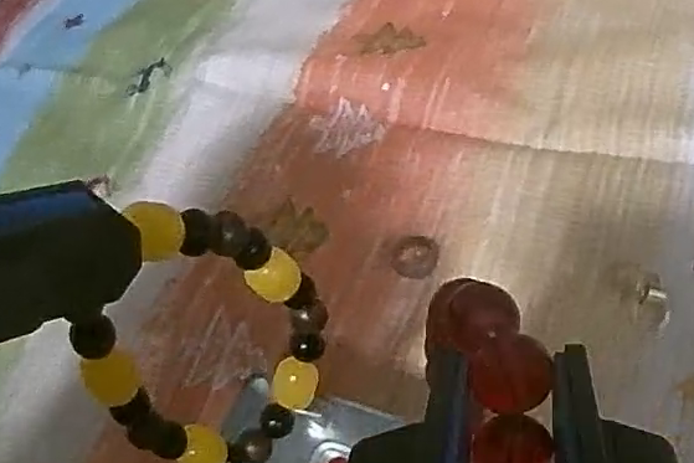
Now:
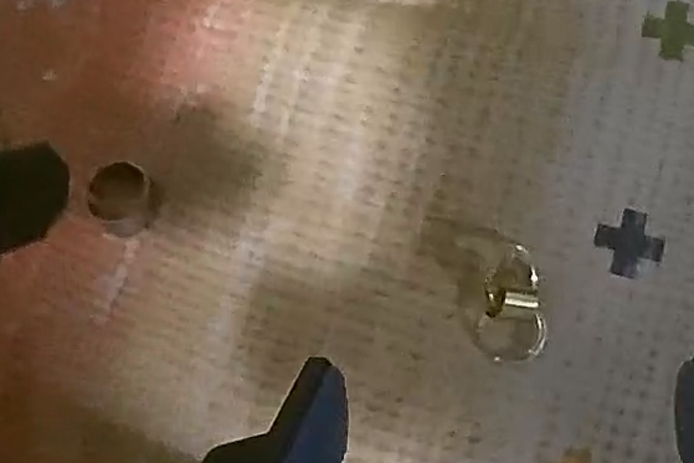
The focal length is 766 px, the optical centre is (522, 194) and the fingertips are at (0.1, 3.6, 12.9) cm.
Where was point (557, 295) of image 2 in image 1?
[675, 296]
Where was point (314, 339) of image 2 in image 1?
[539, 334]
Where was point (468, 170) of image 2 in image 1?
[619, 239]
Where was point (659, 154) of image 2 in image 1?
out of view
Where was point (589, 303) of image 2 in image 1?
[693, 298]
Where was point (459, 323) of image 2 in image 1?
[623, 314]
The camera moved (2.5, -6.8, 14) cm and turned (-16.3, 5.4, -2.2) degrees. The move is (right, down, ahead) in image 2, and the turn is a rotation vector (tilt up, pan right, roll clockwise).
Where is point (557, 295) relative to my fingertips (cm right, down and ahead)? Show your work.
Match in image 1: (675, 296)
Lens distortion: small
With the camera's turn undone = (675, 296) rotated by (16.3, -5.4, 2.2) degrees = (601, 81)
Disparity in y = 81 − 295 = -214 px
Pixels from centre = 81 − 194 = -113 px
Depth = (focal length × move down − pixels from centre × move ahead) / disparity = (766 × (-6.8) − (-113) × 14) / (-214) = (-5208.8 − (-1582)) / (-214) = -3626.8 / (-214) = 16.9 cm
Right of the camera = (x − centre x) × depth / focal length = (557 − 522) × 16.9 / 766 = 0.8 cm
Down from the camera = (y − centre y) × depth / focal length = (295 − 194) × 16.9 / 766 = 2.2 cm
Offset = (right, down, depth) − fingertips = (0.8, 2.2, 16.9) − (0.1, 3.6, 12.9) = (0.7, -1.4, 4.0) cm
Between the fingers? no
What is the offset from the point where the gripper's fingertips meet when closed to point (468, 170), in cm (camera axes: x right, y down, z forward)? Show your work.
Match in image 1: (619, 239)
Lens distortion: small
With the camera's turn undone = (619, 239) rotated by (16.3, -5.4, 2.2) degrees = (550, 21)
Disparity in y = 21 − 170 = -149 px
Pixels from centre = 21 − 194 = -173 px
Depth = (focal length × move down − pixels from centre × move ahead) / disparity = (766 × (-6.8) − (-173) × 14) / (-149) = (-5208.8 − (-2422)) / (-149) = -2786.8 / (-149) = 18.7 cm
Right of the camera = (x − centre x) × depth / focal length = (468 − 522) × 18.7 / 766 = -1.3 cm
Down from the camera = (y − centre y) × depth / focal length = (170 − 194) × 18.7 / 766 = -0.6 cm
Offset = (right, down, depth) − fingertips = (-1.3, -0.6, 18.7) − (0.1, 3.6, 12.9) = (-1.4, -4.2, 5.8) cm
Between the fingers? no
